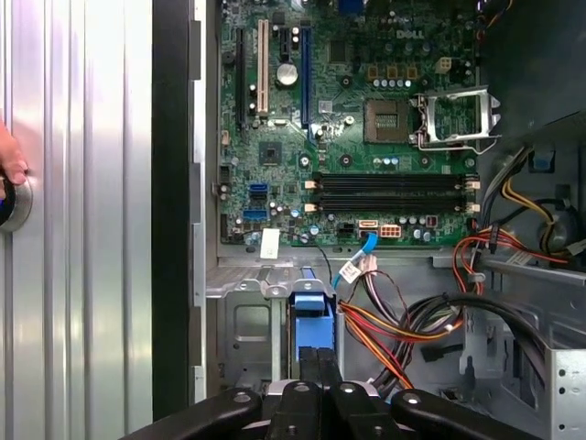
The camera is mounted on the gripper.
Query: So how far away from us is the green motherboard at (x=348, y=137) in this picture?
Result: ~0.34 m
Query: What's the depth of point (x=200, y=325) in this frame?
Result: ~0.19 m
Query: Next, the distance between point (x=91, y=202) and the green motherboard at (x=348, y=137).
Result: ~0.26 m
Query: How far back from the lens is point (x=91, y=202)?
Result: ~0.36 m
